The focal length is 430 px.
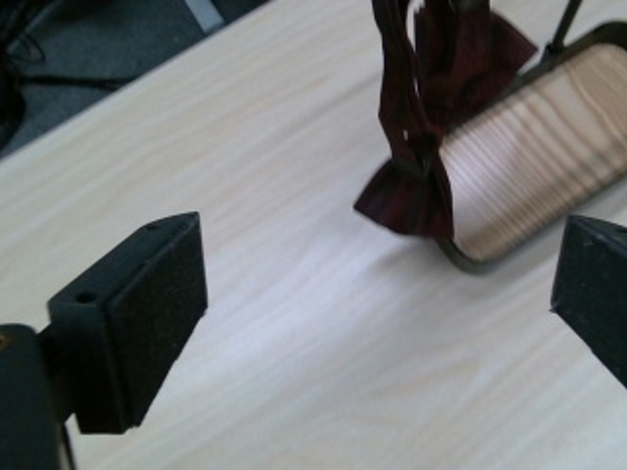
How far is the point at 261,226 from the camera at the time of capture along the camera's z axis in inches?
12.46

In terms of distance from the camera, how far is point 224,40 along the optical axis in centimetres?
40.1

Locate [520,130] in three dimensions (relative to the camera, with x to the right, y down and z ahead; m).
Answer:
(0.145, -0.074, 0.286)

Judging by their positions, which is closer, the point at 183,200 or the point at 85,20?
the point at 183,200

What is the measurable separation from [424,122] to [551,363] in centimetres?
16.4

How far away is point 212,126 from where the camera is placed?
1.195ft

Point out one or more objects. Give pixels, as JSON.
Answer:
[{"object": "bow tie", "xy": [416, 126]}]

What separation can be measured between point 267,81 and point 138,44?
4.008 feet

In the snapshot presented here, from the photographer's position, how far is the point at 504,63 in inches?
6.33

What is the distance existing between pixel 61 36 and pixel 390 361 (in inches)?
65.37

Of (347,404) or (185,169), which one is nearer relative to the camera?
(347,404)

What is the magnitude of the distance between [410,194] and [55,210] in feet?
0.98

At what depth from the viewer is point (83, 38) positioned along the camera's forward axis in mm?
1444

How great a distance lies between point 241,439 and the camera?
26.3 centimetres

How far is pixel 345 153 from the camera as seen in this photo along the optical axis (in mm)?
323

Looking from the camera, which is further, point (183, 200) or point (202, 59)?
point (202, 59)

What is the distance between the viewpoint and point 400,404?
248mm

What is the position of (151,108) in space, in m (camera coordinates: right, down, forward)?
(-0.141, -0.112, 0.388)
